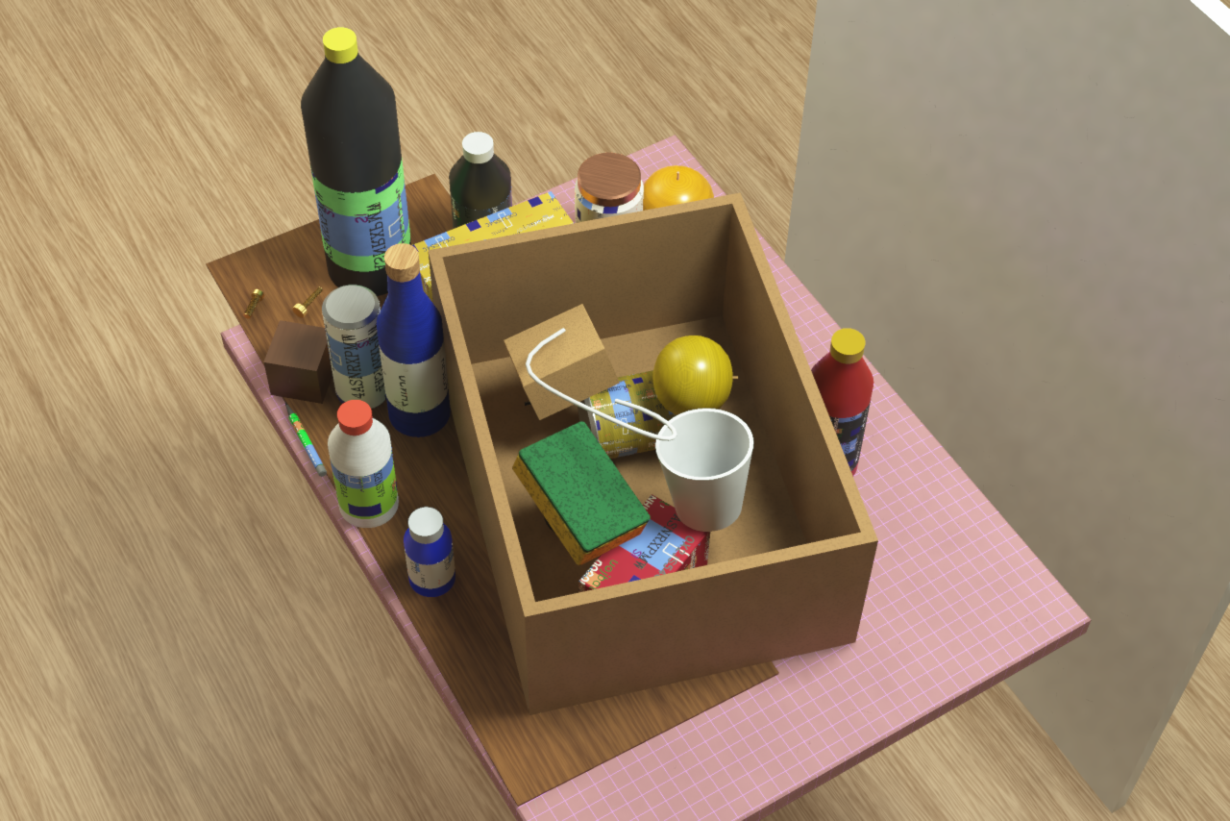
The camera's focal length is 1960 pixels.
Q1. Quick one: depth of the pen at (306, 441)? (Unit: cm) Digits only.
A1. 187

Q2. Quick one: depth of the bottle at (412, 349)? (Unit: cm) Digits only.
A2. 177

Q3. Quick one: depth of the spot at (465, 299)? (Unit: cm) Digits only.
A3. 185

